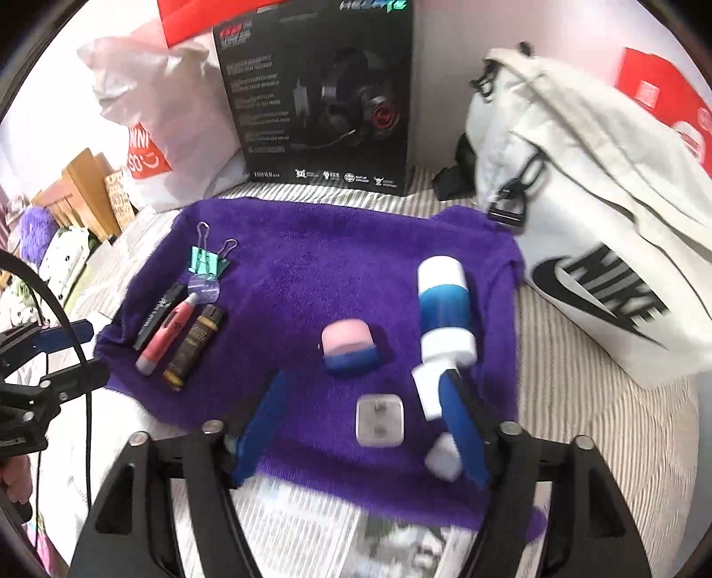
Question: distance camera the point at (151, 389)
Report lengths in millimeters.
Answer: Approximately 167 mm.

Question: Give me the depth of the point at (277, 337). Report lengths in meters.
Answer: Roughly 0.202 m from the viewpoint.

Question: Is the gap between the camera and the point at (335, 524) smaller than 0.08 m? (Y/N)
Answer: N

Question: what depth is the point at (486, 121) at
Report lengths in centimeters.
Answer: 19.3 cm.

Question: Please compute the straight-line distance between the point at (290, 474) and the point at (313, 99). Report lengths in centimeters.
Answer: Estimated: 31.4 cm.

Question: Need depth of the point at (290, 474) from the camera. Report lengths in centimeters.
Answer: Maybe 12.1 cm.

